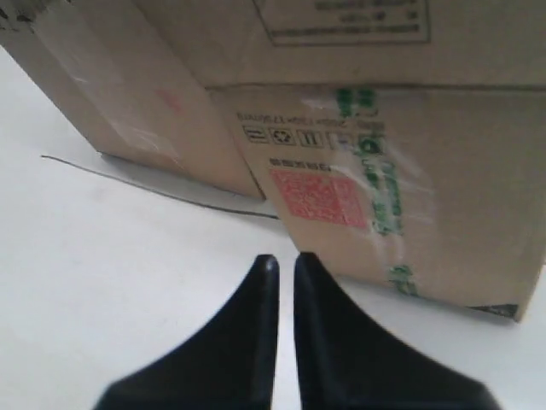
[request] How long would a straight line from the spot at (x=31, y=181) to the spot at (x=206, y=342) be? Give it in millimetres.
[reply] around 456 mm
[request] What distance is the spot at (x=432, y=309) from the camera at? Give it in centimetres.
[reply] around 27.9 cm
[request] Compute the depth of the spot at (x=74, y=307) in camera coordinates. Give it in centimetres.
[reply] around 34.4 cm
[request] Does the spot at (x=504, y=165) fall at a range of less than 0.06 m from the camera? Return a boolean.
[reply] false
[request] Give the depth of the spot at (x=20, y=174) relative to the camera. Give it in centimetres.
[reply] around 46.5 cm
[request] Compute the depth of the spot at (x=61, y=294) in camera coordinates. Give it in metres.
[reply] around 0.355 m
